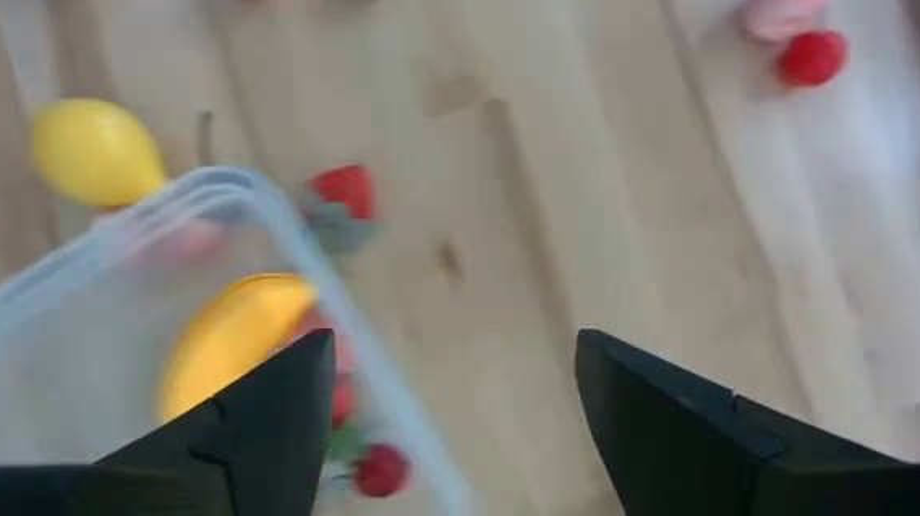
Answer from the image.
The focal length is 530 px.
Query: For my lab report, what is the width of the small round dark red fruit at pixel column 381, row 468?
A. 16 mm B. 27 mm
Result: B.
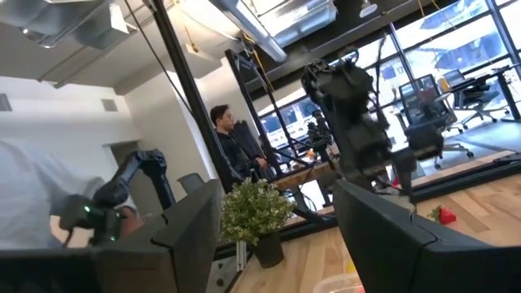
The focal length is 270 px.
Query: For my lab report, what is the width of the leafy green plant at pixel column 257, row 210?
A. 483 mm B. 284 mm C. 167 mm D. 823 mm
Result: C.
